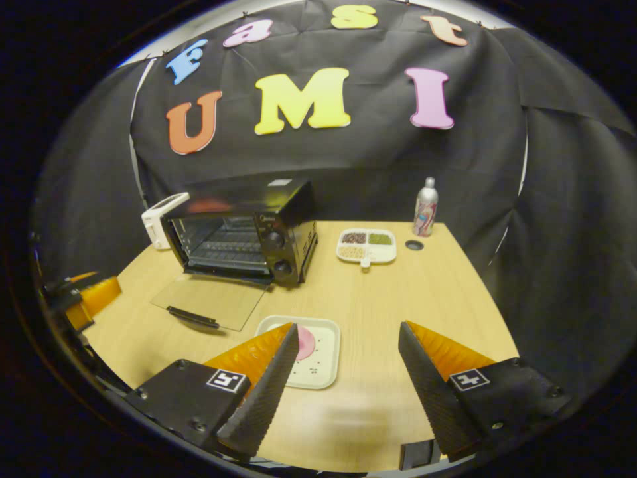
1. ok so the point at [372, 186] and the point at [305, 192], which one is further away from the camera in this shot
point at [372, 186]
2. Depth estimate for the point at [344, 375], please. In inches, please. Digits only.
10.1
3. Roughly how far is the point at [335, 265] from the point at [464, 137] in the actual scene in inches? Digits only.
27.0
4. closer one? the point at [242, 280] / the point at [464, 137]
point at [242, 280]
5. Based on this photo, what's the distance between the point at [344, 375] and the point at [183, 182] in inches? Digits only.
41.3
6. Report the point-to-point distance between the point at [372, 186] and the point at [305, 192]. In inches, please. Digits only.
12.5
